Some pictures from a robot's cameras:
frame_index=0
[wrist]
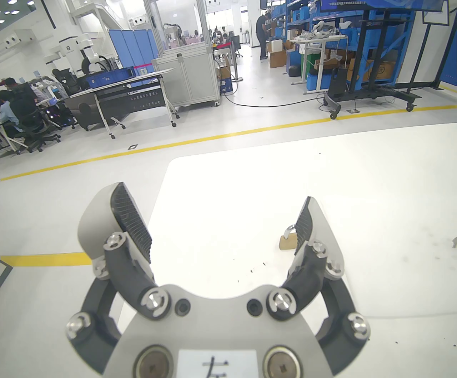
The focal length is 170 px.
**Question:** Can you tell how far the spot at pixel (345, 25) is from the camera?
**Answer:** 2.05m

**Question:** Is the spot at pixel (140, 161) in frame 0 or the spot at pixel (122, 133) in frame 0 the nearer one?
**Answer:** the spot at pixel (140, 161) in frame 0

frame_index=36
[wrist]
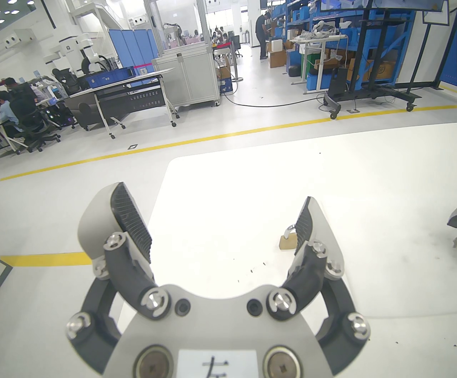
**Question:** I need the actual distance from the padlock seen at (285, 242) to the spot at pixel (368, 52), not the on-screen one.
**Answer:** 3.08m

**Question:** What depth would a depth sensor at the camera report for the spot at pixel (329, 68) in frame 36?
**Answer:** 2.41m

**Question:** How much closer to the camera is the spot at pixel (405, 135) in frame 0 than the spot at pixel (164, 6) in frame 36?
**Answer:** 1.79m

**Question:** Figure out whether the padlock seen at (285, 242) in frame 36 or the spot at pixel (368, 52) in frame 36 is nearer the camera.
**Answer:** the padlock seen at (285, 242) in frame 36

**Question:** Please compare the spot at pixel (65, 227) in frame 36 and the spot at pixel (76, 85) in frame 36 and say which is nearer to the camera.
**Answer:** the spot at pixel (65, 227) in frame 36

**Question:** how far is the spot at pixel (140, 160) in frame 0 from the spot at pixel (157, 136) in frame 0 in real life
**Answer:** 0.57m

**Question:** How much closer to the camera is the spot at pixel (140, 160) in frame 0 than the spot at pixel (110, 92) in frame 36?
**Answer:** 0.35m

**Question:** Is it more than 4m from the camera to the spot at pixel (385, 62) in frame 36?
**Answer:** nope

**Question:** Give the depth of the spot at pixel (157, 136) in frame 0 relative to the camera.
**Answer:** 2.42m

